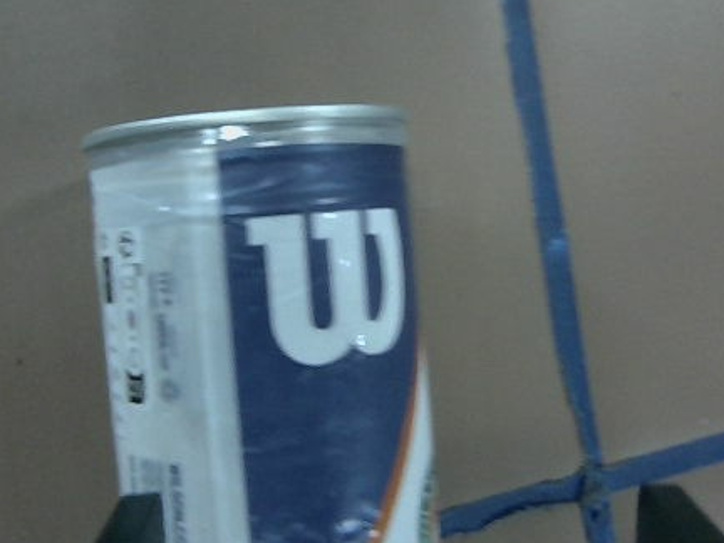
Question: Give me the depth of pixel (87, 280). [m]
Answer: 0.214 m or so.

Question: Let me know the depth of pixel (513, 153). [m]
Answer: That's 0.244 m.

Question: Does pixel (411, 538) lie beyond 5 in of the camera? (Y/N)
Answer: Y

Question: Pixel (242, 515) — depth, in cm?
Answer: Pixel (242, 515) sits about 15.2 cm away.

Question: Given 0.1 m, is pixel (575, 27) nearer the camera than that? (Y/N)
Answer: N

